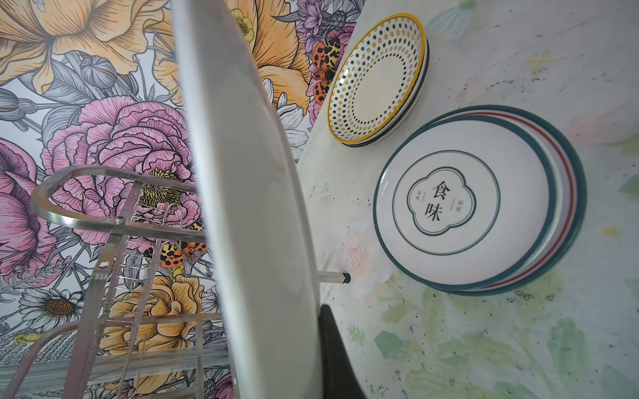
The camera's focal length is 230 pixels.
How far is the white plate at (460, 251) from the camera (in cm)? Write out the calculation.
True size ≈ 17.9 cm
Edge pixels: (444, 121), (486, 284)
Size in pixels = √((486 − 444)² + (284 − 121)²) = 168 px
Depth = focal length × true size ÷ size in pixels = 230 × 17.9 ÷ 168 = 24.5 cm
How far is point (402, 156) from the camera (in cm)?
32.1
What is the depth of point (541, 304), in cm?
20.3
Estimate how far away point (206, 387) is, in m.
0.672
